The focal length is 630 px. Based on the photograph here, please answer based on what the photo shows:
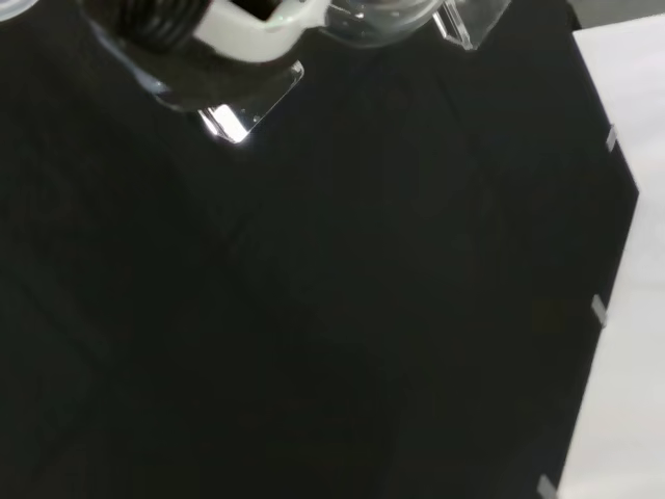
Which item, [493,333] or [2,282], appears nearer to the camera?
[2,282]

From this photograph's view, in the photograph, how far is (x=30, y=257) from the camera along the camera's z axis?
0.33 metres

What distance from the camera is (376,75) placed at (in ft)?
1.82

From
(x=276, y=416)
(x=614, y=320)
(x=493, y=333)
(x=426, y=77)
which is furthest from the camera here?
(x=614, y=320)

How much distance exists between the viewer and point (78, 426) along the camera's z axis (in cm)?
34.1

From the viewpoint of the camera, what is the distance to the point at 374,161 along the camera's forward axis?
541mm

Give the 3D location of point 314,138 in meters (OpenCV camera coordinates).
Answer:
(-0.016, -0.087, 0.491)

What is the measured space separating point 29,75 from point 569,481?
0.66 metres

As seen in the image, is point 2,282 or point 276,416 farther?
point 276,416

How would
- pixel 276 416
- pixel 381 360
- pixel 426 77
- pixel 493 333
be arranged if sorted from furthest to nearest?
pixel 493 333, pixel 426 77, pixel 381 360, pixel 276 416

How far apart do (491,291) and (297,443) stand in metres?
0.29

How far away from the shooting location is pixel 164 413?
37.7cm

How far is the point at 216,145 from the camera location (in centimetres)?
42.3

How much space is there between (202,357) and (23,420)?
108mm

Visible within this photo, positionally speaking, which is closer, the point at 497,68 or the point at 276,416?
the point at 276,416

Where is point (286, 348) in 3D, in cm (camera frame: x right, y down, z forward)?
(-3.5, 7.0, 44.9)

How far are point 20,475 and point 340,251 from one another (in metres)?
0.27

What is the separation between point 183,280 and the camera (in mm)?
395

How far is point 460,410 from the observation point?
0.59 m

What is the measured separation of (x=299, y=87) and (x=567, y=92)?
49.5 centimetres

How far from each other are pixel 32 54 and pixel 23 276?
11.9 centimetres

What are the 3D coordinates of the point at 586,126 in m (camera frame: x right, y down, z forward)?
(0.343, -0.170, 0.875)

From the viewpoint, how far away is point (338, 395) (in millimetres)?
481
